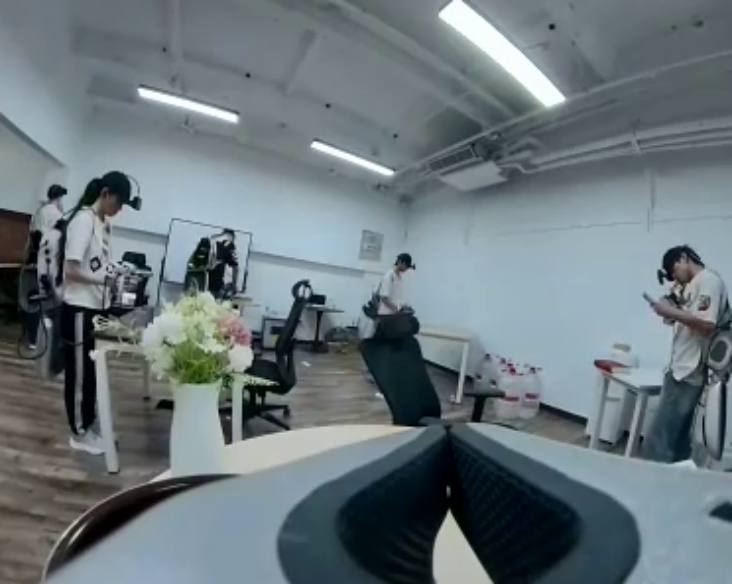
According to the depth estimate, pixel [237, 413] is one hundred sixty-two centimetres from the camera.
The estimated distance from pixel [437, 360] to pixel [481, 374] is one hundred ten centimetres.
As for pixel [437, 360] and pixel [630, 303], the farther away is pixel [437, 360].
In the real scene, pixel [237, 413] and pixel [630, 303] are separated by three hundred forty-one centimetres, point to point.
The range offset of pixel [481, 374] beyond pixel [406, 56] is one hundred seven centimetres.
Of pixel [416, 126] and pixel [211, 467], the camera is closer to pixel [211, 467].
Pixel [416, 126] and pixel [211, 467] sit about four hundred forty-one centimetres from each other.
